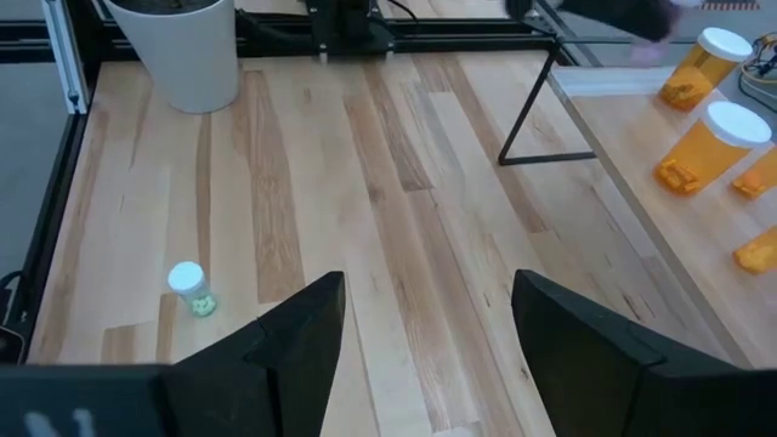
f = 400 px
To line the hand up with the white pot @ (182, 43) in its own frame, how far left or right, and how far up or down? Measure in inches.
9.4 inches left and 3.4 inches up
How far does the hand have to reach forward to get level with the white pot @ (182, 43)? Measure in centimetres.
approx. 36.4 centimetres
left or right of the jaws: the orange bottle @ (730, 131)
right
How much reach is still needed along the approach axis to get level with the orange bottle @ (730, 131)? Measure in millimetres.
approx. 188 millimetres
